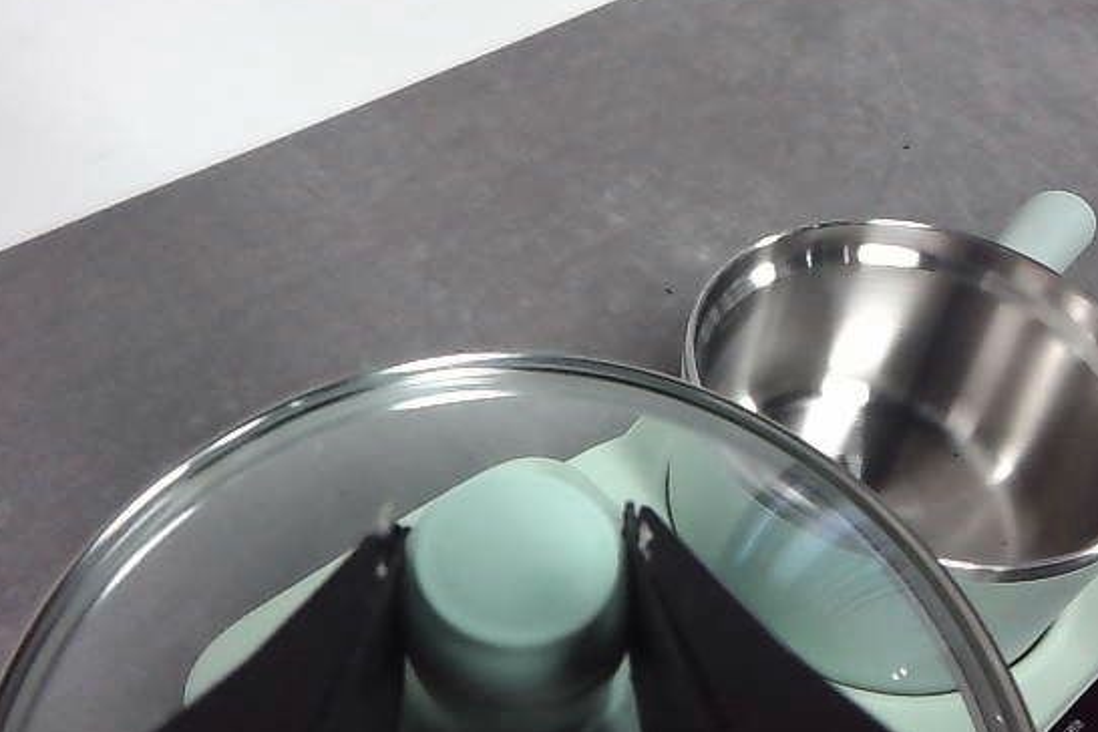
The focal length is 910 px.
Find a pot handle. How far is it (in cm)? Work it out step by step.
Position in the image: (1052, 226)
Endpoints: (1021, 205), (1080, 252)
Size in the image = sqrt((1080 - 1021)^2 + (252 - 205)^2) = 75 px
True size: about 3.1 cm
Distance from the camera = focal length * true size / size in the image = 910 * 3.1 / 75 = 37.6 cm
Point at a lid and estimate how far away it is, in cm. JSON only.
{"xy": [208, 562], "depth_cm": 15.8}
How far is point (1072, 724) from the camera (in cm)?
31.4
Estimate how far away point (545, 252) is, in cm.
56.7
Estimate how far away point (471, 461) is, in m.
0.18
